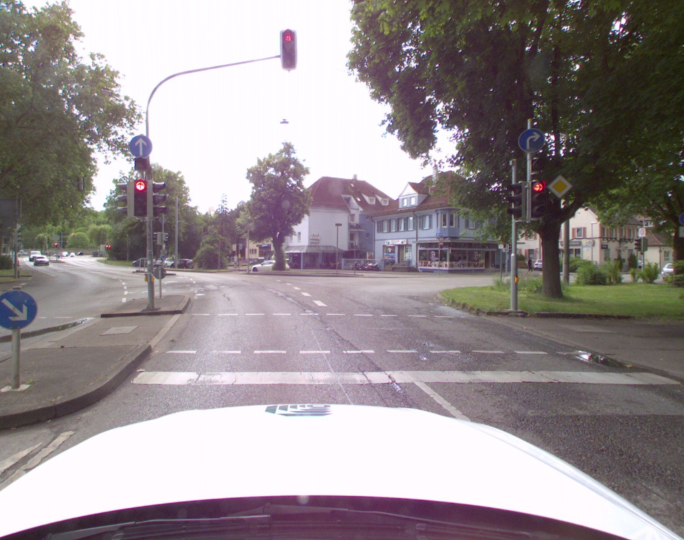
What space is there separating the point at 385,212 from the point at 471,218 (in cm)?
3467

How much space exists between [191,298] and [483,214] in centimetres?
1146

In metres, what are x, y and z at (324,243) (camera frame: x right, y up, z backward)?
(-2.88, 3.94, -57.68)

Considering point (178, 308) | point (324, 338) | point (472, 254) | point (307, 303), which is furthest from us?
point (472, 254)

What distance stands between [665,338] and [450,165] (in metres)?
10.4

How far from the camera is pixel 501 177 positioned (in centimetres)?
1570

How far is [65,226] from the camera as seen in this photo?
48681mm

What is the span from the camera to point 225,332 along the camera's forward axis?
7.67m

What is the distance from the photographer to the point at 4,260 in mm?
38737

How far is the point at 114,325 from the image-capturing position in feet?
27.3

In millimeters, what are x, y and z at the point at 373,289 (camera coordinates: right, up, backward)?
(1309, -893, -18982)

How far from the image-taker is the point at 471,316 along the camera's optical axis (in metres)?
10.9

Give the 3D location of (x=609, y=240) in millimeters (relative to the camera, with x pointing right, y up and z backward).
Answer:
(32162, 3697, -53516)

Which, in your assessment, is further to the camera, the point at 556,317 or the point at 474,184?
the point at 474,184

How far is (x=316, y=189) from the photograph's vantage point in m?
59.8

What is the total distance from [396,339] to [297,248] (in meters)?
51.6

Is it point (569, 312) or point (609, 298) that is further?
point (609, 298)

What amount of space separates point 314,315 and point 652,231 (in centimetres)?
2566

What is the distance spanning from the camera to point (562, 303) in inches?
552

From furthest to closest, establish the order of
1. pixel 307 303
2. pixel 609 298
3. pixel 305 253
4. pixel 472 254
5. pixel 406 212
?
pixel 305 253, pixel 472 254, pixel 406 212, pixel 609 298, pixel 307 303

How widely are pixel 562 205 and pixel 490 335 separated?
434 inches

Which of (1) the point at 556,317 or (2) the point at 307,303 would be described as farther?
(2) the point at 307,303

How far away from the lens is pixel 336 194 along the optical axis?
60.8m
